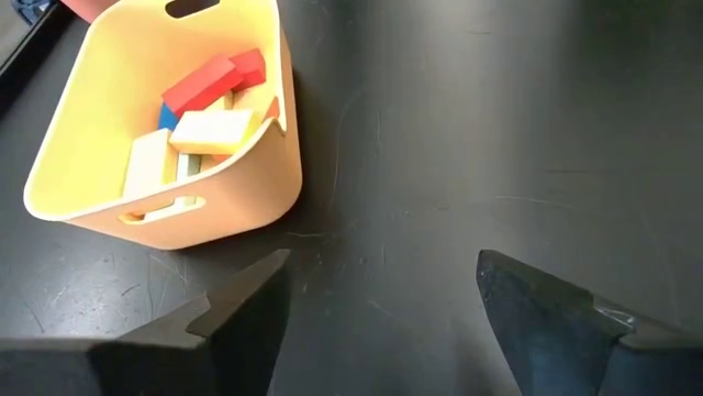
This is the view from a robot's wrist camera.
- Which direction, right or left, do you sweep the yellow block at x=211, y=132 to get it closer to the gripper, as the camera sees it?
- right
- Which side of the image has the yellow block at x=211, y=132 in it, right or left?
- left
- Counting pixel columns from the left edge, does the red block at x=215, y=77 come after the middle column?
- no
